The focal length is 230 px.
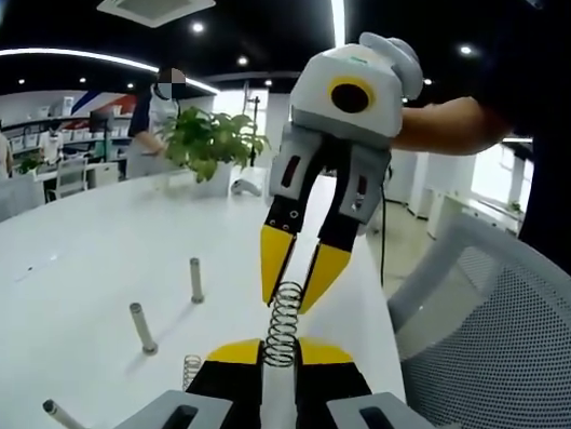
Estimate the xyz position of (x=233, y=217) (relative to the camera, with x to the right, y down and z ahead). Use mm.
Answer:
(-132, 7, 572)

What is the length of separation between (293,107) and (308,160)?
3.9 centimetres

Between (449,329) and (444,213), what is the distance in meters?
3.59

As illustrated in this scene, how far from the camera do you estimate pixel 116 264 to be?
0.960ft

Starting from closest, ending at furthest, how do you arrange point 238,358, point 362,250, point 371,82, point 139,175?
point 238,358 < point 371,82 < point 362,250 < point 139,175

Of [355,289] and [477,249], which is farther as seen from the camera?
[355,289]

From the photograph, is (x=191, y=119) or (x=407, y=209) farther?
(x=407, y=209)

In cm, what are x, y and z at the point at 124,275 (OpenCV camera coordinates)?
(-24.1, 8.5, 27.1)

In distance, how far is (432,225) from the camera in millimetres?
3215

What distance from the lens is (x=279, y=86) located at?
15.718ft

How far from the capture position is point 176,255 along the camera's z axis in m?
0.35

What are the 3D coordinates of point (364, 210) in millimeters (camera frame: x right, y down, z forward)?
(52, -3, 144)

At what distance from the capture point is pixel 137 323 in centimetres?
15.0

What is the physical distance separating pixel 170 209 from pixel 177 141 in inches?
11.36

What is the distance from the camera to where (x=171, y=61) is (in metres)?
3.56

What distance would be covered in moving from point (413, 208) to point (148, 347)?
5.05m

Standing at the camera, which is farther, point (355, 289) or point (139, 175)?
point (139, 175)

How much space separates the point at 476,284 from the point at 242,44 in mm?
4666

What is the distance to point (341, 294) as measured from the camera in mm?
298

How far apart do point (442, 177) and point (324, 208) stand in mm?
4412

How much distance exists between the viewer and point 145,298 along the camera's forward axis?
0.23 meters

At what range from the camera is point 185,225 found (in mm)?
491

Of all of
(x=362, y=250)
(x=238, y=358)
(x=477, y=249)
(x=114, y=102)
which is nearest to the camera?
(x=238, y=358)
